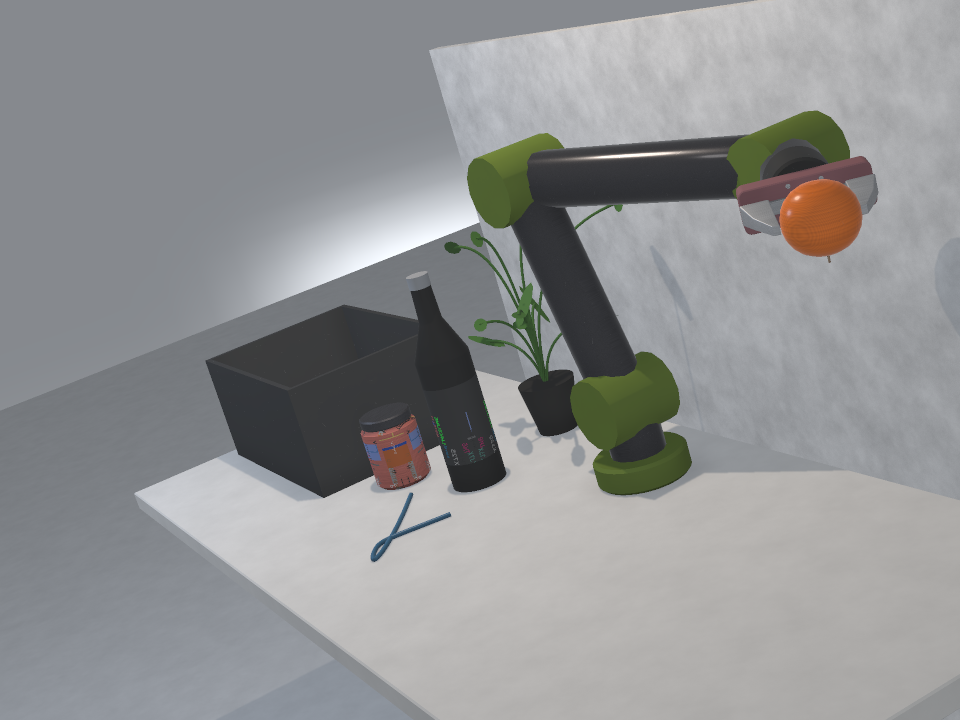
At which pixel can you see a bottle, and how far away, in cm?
(453, 395), 204.1 cm

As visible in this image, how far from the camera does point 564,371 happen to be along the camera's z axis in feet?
7.293

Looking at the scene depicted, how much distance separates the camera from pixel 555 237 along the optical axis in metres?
1.899

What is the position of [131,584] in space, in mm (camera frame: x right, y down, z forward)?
(-908, 585, 4004)

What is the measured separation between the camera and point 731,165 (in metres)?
1.725

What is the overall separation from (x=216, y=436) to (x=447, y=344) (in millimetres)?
3209

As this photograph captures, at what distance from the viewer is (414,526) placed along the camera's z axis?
6.570ft

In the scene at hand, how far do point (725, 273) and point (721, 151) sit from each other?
431mm

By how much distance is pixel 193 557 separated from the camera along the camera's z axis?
4.064 metres

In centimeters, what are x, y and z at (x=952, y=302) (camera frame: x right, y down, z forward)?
(54.2, -6.6, 176.3)

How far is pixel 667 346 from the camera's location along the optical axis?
2.359m

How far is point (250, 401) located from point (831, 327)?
35.63 inches

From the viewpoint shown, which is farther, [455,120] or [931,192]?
[455,120]

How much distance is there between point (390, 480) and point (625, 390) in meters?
0.437

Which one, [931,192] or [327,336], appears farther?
[327,336]

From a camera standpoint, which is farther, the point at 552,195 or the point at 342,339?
the point at 342,339

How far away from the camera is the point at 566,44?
7.488ft

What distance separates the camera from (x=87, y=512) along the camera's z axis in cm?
472.2
